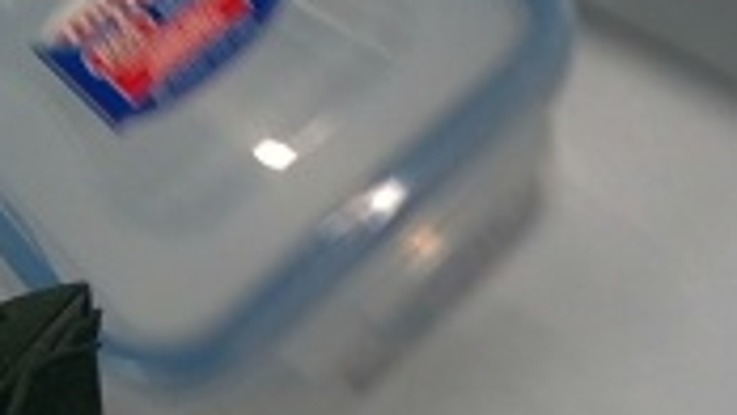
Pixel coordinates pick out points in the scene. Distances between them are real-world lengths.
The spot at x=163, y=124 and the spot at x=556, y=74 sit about 0.06 meters from each other.
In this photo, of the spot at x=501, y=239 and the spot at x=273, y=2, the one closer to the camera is the spot at x=273, y=2.
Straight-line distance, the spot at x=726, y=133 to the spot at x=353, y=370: 0.08 meters.
